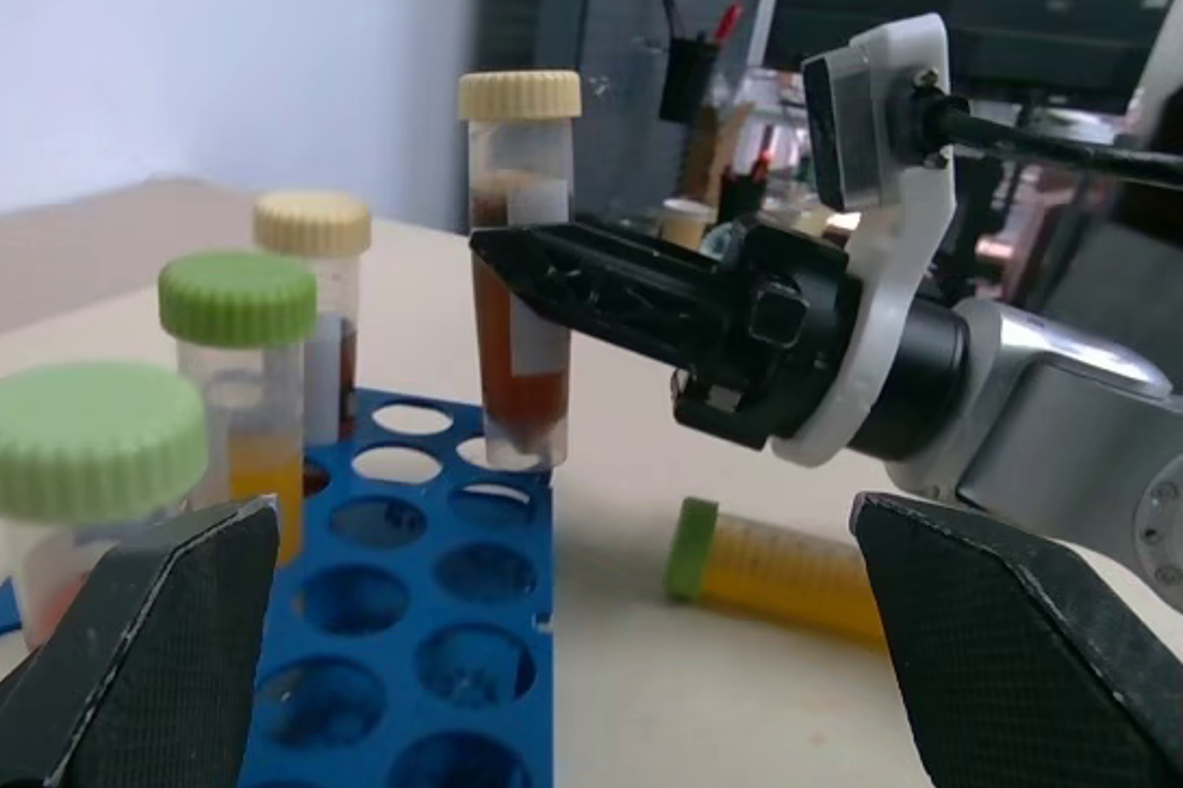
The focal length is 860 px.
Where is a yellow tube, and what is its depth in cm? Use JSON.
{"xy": [736, 565], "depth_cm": 28.8}
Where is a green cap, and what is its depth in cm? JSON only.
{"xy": [100, 441], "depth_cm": 13.1}
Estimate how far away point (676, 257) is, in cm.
25.4
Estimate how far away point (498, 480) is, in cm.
27.1
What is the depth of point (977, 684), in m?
0.077
